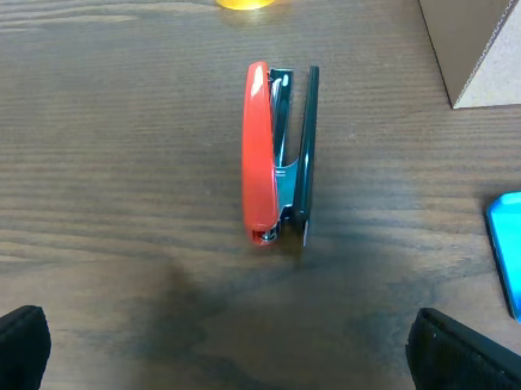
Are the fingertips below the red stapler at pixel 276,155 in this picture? yes
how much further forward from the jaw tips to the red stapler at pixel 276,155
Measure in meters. 0.108 m
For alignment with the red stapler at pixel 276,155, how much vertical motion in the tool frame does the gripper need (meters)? 0.004 m up
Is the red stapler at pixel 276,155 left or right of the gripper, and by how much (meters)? 0.026 m to the right
